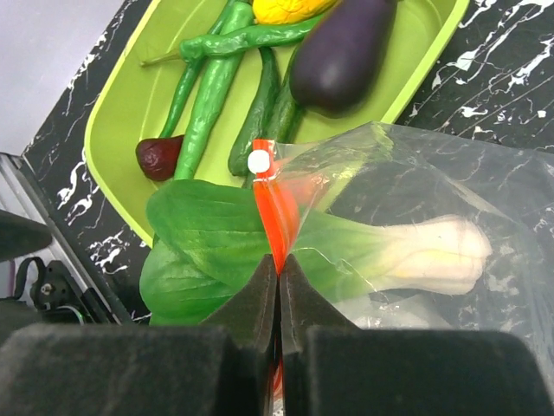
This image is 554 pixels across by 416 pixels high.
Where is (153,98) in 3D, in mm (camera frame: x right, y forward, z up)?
(-145, 444, 129)

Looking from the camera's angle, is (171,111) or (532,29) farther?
(171,111)

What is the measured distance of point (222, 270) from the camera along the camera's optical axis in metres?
0.193

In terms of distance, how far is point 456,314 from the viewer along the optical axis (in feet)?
1.006

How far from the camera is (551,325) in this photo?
0.290 meters

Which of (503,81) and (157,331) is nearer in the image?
(157,331)

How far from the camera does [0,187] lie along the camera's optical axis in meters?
0.589

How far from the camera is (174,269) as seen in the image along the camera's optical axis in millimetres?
189

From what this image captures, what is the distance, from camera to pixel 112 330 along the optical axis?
34 millimetres

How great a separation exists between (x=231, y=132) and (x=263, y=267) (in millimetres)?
320

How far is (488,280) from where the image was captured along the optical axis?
1.011 feet

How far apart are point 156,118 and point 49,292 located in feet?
0.891

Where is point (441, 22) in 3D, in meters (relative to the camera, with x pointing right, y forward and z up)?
(0.149, 0.336, 0.167)

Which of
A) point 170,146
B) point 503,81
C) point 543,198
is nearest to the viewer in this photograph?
point 543,198

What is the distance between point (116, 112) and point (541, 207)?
427 millimetres

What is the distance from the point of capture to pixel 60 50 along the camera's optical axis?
21.51 inches

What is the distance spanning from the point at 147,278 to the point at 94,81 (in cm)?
44.9

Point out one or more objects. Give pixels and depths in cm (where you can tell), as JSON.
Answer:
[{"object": "eggplant", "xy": [344, 52], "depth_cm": 31.3}, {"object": "white-and-green leafy stalk", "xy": [427, 251]}, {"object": "green tray", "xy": [119, 113], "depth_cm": 42.4}, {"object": "clear zip-top bag", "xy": [505, 217]}]
